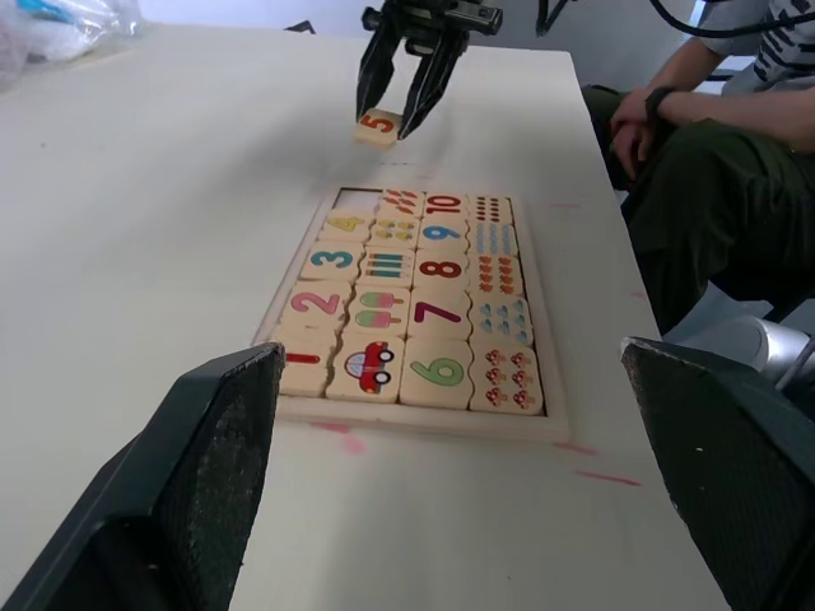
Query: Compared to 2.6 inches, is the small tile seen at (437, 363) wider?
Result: No.
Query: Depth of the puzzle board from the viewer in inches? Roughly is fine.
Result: 9 inches.
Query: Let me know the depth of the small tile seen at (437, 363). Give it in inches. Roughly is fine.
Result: 8 inches.
